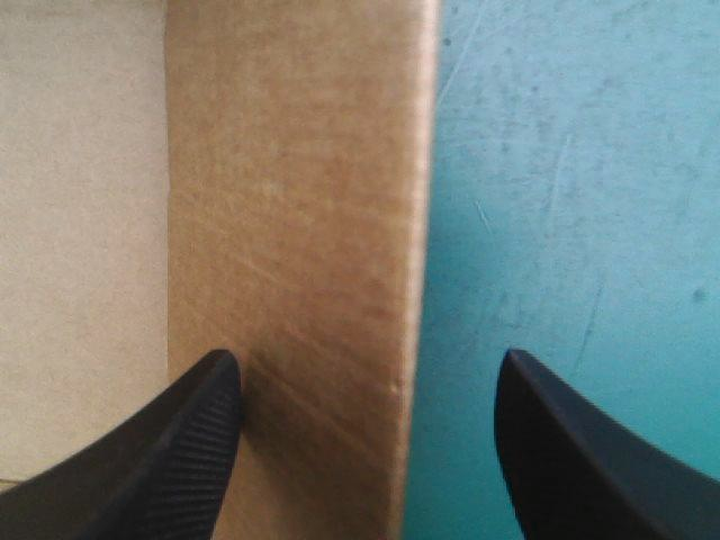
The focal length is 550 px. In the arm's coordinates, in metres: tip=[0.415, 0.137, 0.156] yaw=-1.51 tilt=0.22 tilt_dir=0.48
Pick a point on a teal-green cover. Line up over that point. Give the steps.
Teal-green cover: pixel (574, 244)
Going straight down, the gripper lands at: (365, 389)
Offset right in the picture: about 0.064 m
Offset up in the picture: about 0.022 m
Picture right, in the arm's axes = (cos(yaw), sin(yaw)) = (cos(-1.51), sin(-1.51)) = (0.061, -0.998)
Picture up, in the arm's axes = (-sin(yaw), cos(yaw)) = (0.998, 0.061)
Move = offset right * picture right + offset up * picture up = 0.064 * (0.061, -0.998) + 0.022 * (0.998, 0.061) = (0.026, -0.063) m
Goal = tip + move = (0.415, 0.137) + (0.026, -0.063) = (0.441, 0.074) m
Distance to move = sqrt(0.026^2 + (-0.063)^2) = 0.068 m
Lined up before moving (within 0.02 m)? 0.068 >= 0.02, so no
